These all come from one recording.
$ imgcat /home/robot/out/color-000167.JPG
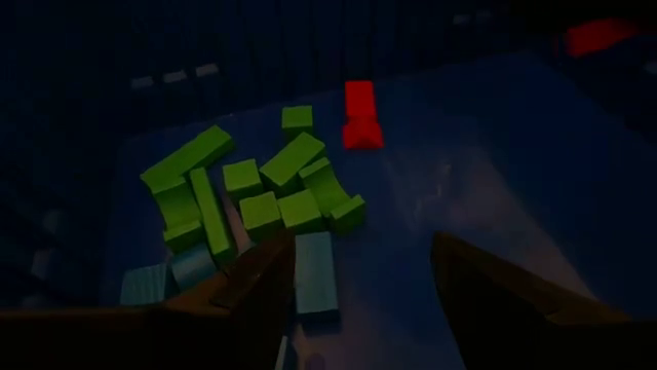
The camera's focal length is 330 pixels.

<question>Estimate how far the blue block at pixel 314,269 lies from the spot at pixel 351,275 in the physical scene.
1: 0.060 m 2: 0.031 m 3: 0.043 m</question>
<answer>3</answer>
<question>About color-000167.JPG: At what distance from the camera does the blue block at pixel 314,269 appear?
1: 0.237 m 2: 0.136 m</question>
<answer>1</answer>
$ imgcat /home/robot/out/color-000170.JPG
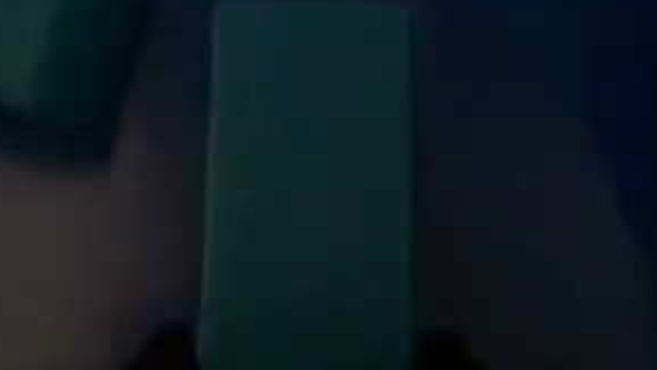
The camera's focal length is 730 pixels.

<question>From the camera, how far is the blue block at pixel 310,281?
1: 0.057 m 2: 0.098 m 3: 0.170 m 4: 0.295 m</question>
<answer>2</answer>
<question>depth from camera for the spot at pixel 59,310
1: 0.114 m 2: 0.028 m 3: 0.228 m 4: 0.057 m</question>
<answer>1</answer>
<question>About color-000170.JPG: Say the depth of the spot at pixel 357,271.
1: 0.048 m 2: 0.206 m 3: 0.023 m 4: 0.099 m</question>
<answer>4</answer>
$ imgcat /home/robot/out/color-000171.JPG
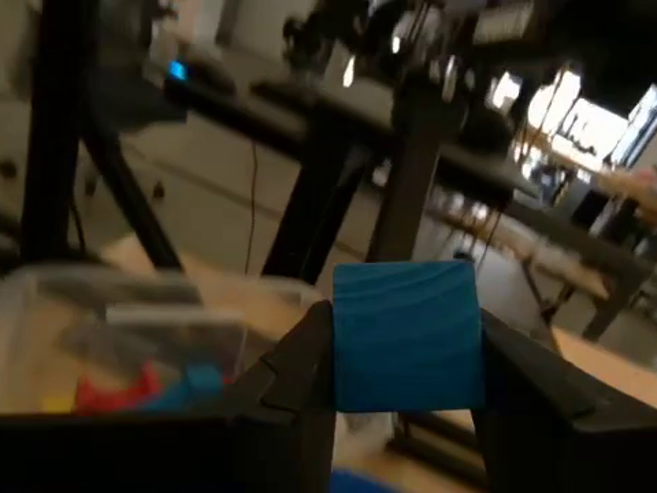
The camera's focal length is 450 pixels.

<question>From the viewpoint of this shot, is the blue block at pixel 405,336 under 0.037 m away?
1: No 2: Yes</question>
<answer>1</answer>
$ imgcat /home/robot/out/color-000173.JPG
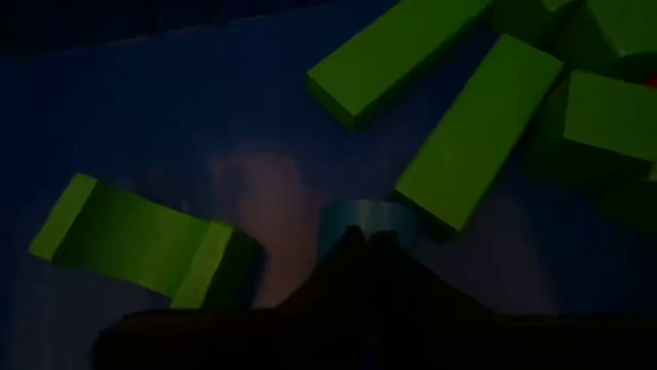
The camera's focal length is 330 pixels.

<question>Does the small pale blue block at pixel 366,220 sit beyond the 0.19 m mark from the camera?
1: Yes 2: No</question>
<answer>2</answer>
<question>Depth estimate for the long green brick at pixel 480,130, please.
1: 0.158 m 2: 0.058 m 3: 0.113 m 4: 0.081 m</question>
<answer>3</answer>
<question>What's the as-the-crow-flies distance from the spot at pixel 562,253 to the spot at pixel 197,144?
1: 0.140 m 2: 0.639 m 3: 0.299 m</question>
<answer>1</answer>
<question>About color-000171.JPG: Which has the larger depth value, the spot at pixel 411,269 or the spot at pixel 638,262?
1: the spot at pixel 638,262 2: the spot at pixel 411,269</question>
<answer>1</answer>
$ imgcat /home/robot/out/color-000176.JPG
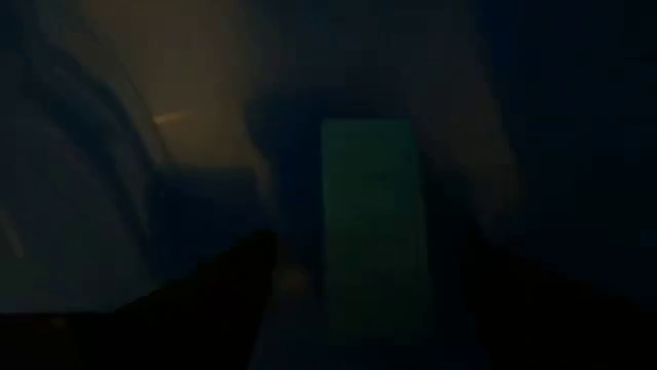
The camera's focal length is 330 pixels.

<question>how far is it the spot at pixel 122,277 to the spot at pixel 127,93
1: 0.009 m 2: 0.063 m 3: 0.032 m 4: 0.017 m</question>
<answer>2</answer>
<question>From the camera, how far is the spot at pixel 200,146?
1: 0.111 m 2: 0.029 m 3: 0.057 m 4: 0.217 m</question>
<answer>1</answer>
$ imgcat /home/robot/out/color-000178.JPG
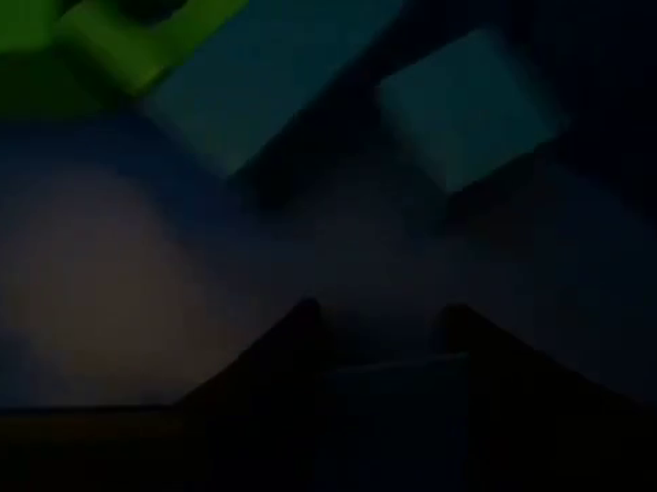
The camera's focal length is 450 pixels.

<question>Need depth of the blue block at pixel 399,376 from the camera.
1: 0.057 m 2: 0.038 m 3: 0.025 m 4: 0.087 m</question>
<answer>4</answer>
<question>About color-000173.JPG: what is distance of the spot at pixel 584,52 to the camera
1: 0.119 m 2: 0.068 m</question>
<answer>1</answer>
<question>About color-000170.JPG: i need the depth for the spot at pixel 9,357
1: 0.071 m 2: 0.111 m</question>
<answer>2</answer>
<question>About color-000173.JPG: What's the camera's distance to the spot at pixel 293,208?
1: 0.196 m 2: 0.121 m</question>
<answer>2</answer>
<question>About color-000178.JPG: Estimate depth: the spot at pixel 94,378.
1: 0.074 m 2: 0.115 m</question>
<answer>2</answer>
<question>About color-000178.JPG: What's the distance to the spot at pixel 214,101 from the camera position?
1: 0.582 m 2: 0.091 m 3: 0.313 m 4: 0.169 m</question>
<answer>2</answer>
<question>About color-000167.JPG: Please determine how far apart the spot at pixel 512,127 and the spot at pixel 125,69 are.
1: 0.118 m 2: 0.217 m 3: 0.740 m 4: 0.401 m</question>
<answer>4</answer>
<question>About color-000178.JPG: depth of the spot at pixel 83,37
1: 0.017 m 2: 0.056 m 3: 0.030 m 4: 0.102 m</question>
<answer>4</answer>
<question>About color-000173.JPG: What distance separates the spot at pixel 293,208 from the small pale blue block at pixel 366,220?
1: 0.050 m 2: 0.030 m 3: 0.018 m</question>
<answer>2</answer>
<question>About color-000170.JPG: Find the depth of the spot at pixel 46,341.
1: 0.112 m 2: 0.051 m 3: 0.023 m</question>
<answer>1</answer>
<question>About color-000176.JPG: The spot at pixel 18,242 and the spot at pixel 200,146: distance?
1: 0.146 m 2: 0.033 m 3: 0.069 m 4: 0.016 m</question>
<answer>3</answer>
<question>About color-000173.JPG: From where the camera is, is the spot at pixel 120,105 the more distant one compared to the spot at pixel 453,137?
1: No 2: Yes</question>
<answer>2</answer>
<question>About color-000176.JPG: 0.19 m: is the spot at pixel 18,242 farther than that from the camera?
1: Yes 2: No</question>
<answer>2</answer>
